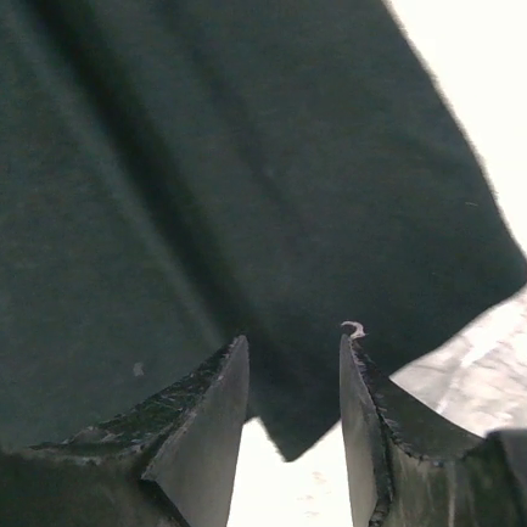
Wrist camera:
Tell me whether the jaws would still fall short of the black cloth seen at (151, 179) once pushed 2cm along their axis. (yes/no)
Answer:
yes
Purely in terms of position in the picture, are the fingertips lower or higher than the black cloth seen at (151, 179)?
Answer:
lower
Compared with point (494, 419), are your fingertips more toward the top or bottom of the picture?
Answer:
top
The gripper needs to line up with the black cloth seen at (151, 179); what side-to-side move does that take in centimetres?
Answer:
4.7 left
